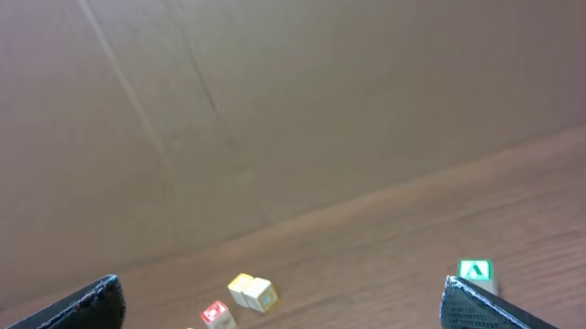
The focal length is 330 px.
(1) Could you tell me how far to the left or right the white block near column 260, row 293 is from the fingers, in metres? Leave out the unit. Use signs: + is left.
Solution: 0.029
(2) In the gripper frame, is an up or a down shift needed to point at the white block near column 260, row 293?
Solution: down
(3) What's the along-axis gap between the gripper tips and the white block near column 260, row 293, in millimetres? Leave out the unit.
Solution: 254
